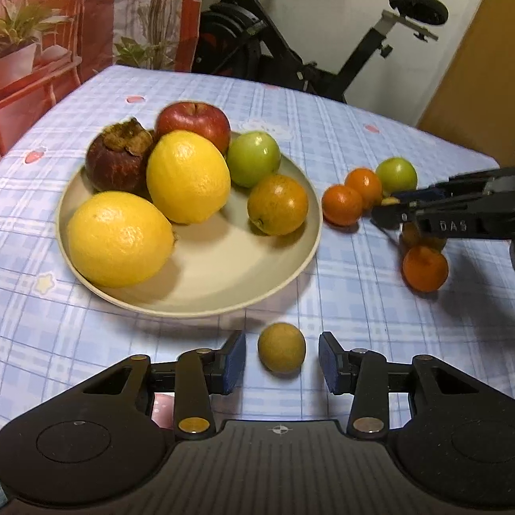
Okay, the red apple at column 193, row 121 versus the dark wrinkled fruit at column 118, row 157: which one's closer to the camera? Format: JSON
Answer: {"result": "dark wrinkled fruit"}
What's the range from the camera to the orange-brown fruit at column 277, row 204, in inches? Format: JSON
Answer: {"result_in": 7.7}
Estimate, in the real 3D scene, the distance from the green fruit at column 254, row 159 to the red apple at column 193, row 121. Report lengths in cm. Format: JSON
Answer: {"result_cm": 5.6}
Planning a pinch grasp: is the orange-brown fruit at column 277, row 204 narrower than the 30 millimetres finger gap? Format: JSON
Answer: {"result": false}
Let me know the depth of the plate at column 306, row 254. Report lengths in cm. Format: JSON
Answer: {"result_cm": 19.2}
